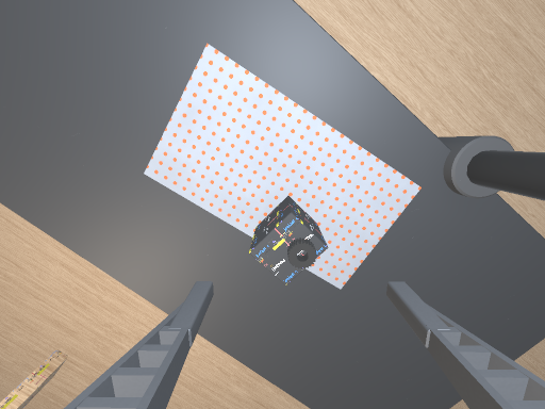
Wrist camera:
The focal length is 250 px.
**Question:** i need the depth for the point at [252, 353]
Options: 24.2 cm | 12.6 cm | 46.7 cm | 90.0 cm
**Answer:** 46.7 cm

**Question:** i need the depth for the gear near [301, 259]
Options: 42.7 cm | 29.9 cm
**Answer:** 29.9 cm

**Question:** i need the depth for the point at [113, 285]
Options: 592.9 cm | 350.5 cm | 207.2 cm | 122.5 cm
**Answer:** 122.5 cm

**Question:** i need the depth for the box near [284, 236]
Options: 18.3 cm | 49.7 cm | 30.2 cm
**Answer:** 30.2 cm

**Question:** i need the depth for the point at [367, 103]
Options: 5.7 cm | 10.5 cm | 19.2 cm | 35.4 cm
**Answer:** 35.4 cm

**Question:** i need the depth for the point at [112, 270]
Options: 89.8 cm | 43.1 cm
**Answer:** 43.1 cm

